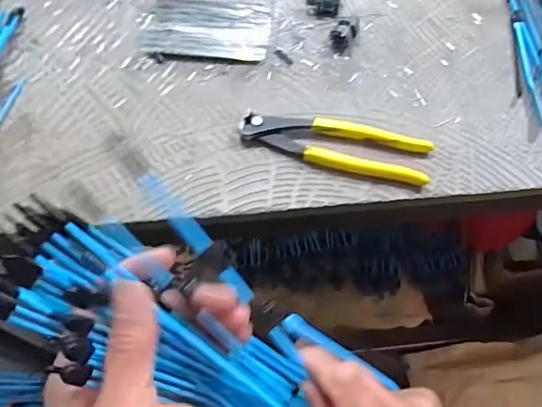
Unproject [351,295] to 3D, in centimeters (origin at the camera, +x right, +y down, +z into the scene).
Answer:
(16.3, 18.2, 92.7)

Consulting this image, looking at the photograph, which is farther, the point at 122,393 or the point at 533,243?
the point at 533,243

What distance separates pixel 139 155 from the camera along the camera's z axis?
0.41 metres

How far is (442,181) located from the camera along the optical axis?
382 mm

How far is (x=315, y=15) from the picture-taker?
0.50 metres

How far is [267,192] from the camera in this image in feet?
1.27

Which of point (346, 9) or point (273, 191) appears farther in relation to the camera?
point (346, 9)

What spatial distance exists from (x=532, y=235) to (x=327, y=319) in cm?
48.0

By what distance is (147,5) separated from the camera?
508 millimetres

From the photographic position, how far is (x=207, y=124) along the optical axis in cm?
42.6

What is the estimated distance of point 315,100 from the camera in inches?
17.23

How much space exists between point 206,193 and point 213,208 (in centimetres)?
1.6

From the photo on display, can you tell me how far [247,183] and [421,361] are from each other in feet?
2.26

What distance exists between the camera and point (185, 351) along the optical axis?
0.25 metres

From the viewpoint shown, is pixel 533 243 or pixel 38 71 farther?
pixel 533 243

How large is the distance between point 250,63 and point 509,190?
272mm

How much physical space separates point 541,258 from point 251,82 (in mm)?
815

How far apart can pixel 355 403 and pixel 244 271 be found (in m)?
0.63

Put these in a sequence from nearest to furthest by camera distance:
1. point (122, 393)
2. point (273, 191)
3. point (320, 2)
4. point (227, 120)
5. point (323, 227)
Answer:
point (122, 393) → point (273, 191) → point (227, 120) → point (320, 2) → point (323, 227)

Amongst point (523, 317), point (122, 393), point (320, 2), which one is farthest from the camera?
point (523, 317)

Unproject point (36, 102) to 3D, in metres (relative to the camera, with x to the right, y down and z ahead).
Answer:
(-0.209, -0.092, 0.449)

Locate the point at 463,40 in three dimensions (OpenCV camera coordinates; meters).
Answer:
(0.205, -0.174, 0.467)

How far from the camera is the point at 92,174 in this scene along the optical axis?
40.4 centimetres
